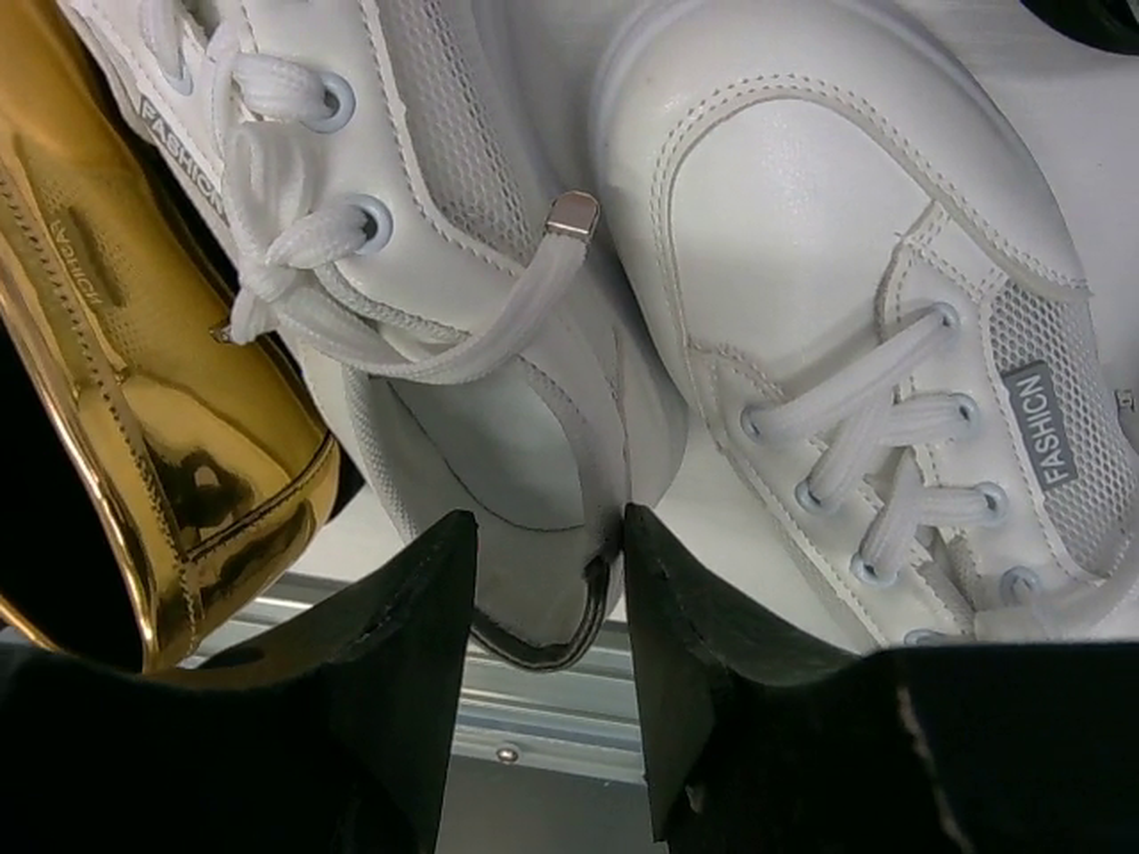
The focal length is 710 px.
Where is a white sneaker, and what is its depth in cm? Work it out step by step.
Position in the image: (840, 232)
Edges: (691, 403), (1071, 248)
Apparent size = sqrt((1071 - 691)^2 + (403 - 248)^2) = 410 px
Real size ≈ 8.2 cm
Distance from the camera = focal length * real size / apparent size = 710 * 8.2 / 410 = 14.2 cm
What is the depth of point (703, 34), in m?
0.126
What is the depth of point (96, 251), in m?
0.146
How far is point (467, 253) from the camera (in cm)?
11.7
